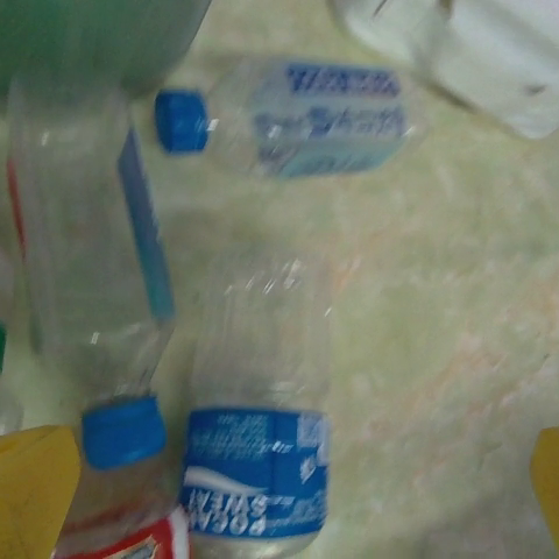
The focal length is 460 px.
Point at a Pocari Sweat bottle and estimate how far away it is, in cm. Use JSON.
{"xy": [253, 495], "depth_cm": 16.8}
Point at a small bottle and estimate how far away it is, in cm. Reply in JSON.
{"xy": [281, 117], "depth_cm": 23.5}
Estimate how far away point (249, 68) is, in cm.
23.6
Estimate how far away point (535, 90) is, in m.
0.36
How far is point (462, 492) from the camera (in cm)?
28.6
